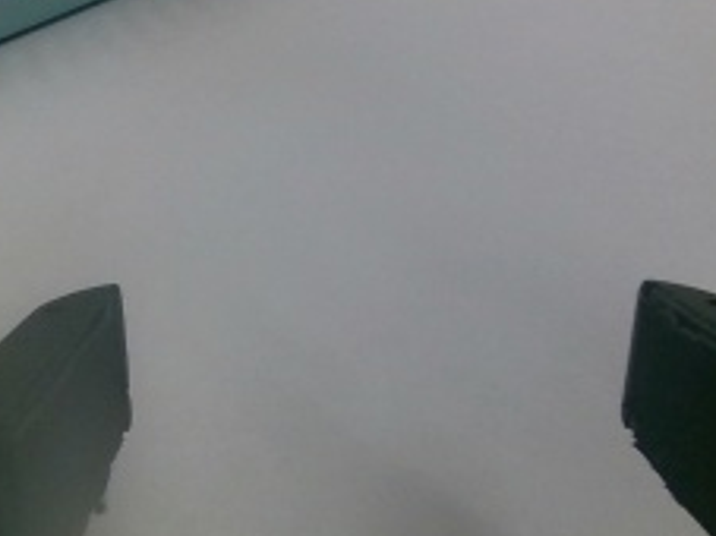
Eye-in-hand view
(1) Estimate how far from the lens the point at column 468, row 4 is. I need it in mm. Number only.
Solution: 289
(2) Estimate how far from the lens the point at column 250, row 143 is. I need it in mm. Number only.
Solution: 231
(3) Estimate how far from the lens the point at column 52, row 178 is. I need it in mm. Number only.
Solution: 222
